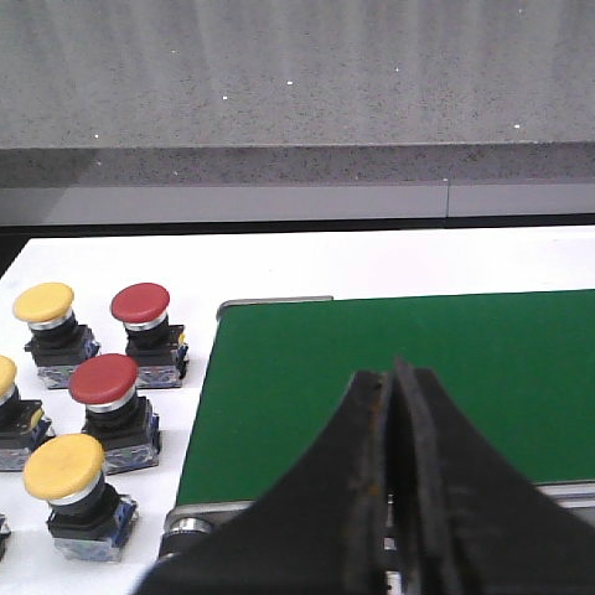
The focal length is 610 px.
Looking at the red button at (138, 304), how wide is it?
3.6 cm
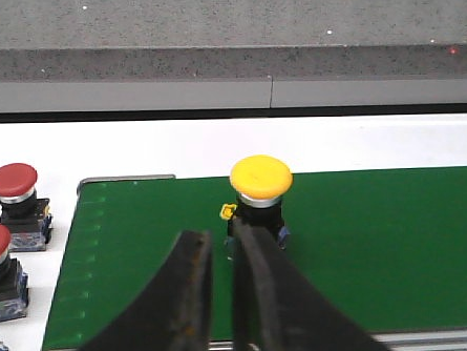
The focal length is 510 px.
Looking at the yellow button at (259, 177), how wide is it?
4.0 cm
